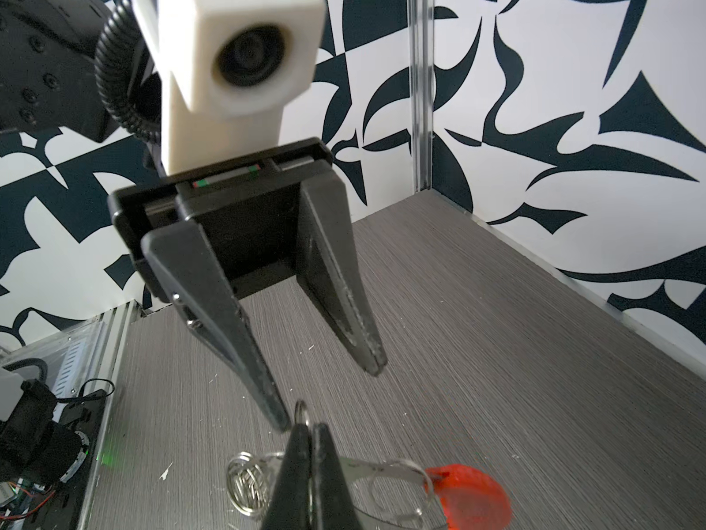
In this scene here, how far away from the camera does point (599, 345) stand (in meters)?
0.397

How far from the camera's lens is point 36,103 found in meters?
0.130

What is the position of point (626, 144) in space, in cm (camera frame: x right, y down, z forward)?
(30.4, -12.6, 37.5)

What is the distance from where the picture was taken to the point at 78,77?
0.417 feet

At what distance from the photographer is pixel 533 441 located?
335mm

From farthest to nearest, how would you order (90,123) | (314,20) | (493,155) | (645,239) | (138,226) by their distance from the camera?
(493,155)
(645,239)
(90,123)
(138,226)
(314,20)

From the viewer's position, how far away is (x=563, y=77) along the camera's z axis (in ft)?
1.325

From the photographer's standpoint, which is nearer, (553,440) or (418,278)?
(553,440)

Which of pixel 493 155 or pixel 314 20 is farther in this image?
pixel 493 155

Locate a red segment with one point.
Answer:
(471,497)

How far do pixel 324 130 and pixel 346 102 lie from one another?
6.3 cm

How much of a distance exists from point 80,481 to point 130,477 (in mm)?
70

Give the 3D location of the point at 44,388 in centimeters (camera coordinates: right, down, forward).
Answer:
(-40.1, 15.0, 33.6)

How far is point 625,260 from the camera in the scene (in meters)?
0.422

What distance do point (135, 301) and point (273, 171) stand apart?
656 mm

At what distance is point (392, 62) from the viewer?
0.577 metres

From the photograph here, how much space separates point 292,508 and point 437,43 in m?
0.665

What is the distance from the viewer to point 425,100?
620mm
